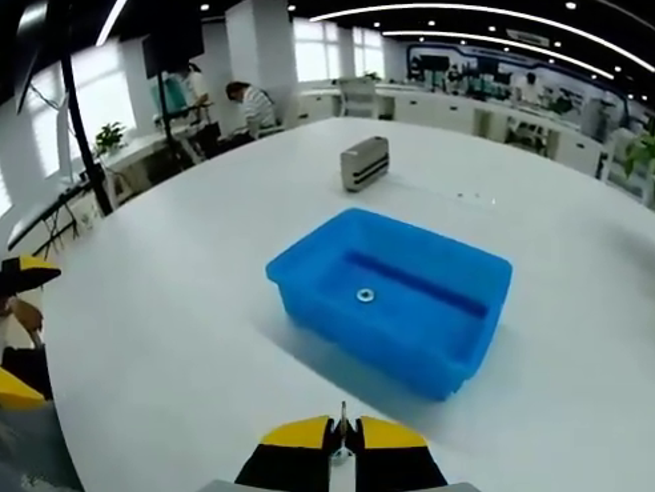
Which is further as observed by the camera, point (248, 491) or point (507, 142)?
point (507, 142)

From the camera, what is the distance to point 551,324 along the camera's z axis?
19.7 cm

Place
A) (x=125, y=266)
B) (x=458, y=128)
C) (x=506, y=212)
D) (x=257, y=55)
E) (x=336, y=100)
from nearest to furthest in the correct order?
1. (x=125, y=266)
2. (x=506, y=212)
3. (x=458, y=128)
4. (x=336, y=100)
5. (x=257, y=55)

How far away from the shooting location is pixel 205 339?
22.6 cm

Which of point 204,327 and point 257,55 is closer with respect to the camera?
point 204,327

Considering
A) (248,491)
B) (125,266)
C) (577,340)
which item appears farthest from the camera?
(125,266)

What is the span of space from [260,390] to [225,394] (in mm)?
28

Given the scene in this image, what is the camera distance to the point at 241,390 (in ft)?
0.60

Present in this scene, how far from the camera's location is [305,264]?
0.814 ft

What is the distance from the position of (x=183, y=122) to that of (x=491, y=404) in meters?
2.58

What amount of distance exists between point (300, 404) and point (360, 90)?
299.3 centimetres

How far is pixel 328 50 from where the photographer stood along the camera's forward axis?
4.87 metres

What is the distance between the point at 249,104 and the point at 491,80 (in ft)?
14.52

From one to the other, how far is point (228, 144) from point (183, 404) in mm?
2275

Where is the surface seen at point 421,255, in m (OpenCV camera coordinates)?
(0.086, 0.008, 0.249)

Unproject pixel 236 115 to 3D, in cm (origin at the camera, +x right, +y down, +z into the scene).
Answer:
(-81.9, -118.9, 225.2)

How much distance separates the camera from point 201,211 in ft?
1.47

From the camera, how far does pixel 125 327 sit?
0.795 ft

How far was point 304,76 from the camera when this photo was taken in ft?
15.69

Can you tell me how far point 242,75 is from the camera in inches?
135.18

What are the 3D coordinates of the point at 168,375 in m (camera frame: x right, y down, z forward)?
(-0.138, 0.105, 0.194)

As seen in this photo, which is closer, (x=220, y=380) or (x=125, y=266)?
(x=220, y=380)

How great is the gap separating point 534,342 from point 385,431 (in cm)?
19.4
